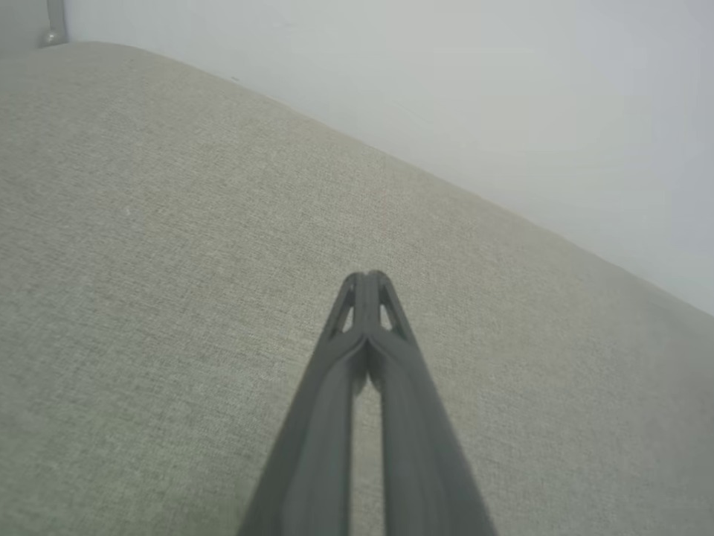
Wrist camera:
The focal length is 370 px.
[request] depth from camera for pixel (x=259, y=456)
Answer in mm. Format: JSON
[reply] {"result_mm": 172}
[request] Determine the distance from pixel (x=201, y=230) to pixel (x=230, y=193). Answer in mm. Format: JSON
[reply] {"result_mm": 45}
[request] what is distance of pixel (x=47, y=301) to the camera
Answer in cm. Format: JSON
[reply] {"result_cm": 18.3}
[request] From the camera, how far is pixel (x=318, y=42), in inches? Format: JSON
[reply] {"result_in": 20.9}
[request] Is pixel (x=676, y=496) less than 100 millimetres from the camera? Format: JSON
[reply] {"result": false}
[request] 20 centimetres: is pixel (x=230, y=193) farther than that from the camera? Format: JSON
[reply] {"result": true}
